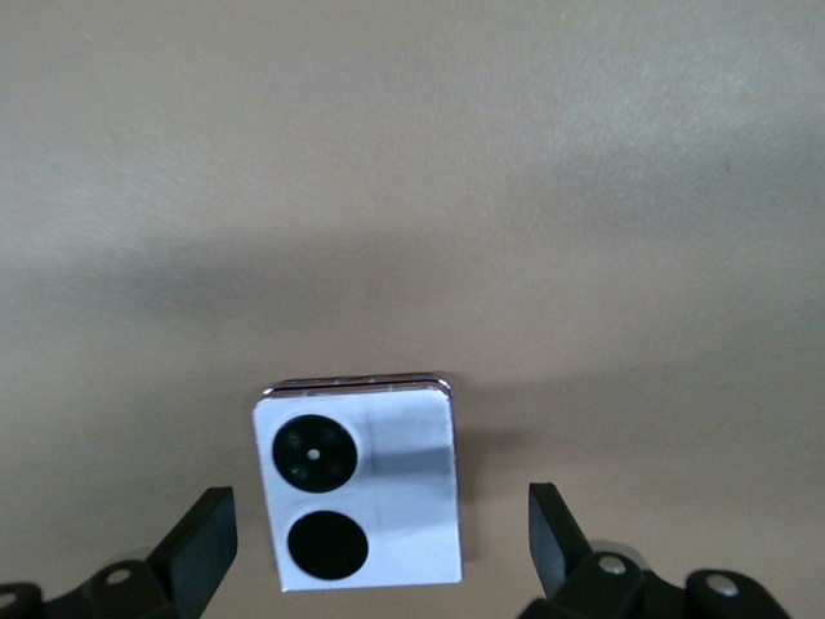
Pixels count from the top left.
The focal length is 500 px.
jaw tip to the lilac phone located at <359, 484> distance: 2 cm
